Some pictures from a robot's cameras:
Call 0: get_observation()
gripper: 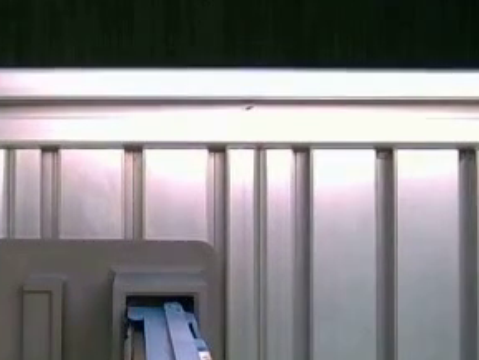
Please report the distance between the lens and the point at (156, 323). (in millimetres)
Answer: Around 232 mm.
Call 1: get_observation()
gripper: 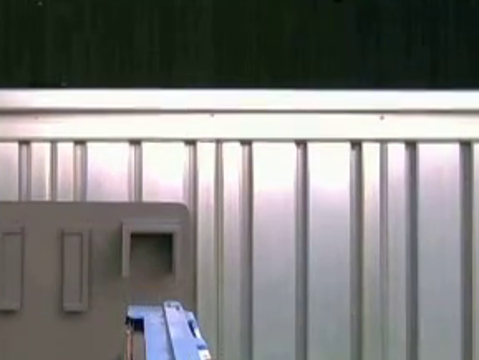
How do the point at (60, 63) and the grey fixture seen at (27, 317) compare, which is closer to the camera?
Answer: The grey fixture seen at (27, 317).
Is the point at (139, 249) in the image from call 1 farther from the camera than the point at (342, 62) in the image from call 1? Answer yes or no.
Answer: No.
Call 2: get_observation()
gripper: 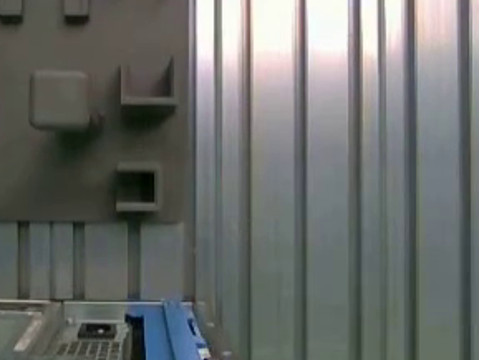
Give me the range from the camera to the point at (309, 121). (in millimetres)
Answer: Around 484 mm.
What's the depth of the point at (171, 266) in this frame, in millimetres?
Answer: Around 468 mm.
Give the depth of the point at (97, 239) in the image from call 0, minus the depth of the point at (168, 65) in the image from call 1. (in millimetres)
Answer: -978 mm.
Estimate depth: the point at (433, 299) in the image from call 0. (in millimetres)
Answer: Around 329 mm.
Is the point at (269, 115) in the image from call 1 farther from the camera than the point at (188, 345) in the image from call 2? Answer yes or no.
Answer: Yes.
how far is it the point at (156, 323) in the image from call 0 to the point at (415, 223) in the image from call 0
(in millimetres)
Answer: Around 150 mm.
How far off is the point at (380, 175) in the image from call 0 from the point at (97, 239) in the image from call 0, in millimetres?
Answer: Around 138 mm.
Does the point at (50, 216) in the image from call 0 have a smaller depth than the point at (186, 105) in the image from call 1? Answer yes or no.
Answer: Yes.
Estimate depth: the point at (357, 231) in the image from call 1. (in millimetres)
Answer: Around 490 mm.
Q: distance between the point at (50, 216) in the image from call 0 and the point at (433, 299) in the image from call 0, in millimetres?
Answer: Around 186 mm.
